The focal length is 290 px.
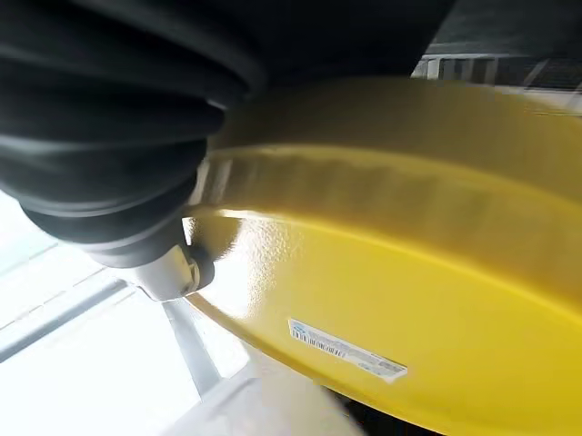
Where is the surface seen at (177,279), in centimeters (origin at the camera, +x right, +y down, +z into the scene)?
(-3.4, 1.6, 9.8)

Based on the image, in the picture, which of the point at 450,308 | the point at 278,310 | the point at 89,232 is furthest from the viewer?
the point at 278,310

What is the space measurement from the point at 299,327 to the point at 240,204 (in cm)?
10.8

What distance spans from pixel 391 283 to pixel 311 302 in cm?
4.6

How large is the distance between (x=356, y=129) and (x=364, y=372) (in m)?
0.155

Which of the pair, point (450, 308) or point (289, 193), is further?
point (450, 308)

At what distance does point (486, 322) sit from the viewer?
86 mm

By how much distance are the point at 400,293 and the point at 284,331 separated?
98mm

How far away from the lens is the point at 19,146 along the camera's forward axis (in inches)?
1.69

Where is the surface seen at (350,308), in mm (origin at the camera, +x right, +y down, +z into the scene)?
(30, 31, 117)

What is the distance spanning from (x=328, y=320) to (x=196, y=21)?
0.124 meters

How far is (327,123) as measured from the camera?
0.064 meters

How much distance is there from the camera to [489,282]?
46mm

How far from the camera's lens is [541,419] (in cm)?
12.0

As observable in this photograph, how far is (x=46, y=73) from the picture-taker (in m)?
0.038

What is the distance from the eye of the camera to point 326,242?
0.089m

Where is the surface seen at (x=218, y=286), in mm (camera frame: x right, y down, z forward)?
(-33, 31, 162)

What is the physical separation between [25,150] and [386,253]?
0.271ft

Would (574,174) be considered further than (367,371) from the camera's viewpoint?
No

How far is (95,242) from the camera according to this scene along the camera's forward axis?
0.061m

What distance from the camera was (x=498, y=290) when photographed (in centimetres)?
7.3

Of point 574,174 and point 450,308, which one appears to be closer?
point 574,174

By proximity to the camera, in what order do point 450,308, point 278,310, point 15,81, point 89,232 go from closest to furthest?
point 15,81 → point 89,232 → point 450,308 → point 278,310
